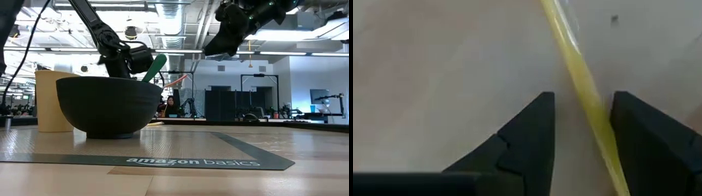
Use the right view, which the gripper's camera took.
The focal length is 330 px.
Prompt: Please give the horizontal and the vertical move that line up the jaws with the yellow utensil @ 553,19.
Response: 0 inches to the left, 1 inch up

